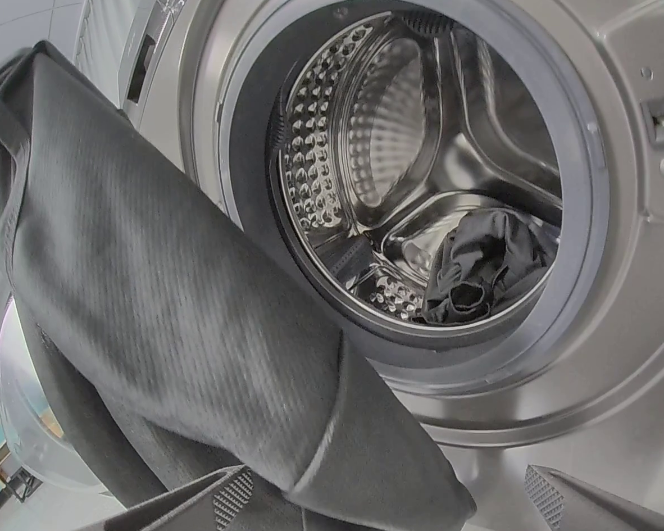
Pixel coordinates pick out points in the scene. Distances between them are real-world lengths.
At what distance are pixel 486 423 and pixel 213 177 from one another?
1.225 ft

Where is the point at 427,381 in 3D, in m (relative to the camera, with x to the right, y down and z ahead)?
(0.081, 0.099, 0.229)

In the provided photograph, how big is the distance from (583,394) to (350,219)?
51.6 centimetres

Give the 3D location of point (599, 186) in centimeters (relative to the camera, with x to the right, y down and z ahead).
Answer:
(12.0, -4.4, 10.2)

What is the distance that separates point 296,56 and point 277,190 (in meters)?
0.152

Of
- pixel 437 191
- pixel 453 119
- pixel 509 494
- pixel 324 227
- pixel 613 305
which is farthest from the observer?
pixel 324 227

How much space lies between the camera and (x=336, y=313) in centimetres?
34.8

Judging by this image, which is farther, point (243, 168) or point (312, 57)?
point (243, 168)

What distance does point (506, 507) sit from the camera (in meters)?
0.226

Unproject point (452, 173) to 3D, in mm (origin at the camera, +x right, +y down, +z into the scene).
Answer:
(179, -147, 424)

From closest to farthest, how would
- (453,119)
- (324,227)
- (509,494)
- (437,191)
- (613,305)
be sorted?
(613,305), (509,494), (453,119), (437,191), (324,227)

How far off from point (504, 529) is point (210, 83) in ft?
2.070

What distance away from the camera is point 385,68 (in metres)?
0.433

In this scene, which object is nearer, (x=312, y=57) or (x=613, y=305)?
(x=613, y=305)

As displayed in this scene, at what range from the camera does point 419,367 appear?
24.4 centimetres

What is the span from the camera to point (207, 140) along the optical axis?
305mm

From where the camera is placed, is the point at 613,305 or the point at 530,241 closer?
the point at 613,305

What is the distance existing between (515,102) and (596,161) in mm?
311

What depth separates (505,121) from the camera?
0.343m

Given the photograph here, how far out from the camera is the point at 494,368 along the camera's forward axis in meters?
0.179

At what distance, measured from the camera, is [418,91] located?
417 millimetres

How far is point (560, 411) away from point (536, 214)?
0.314 meters

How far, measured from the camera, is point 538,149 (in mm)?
329
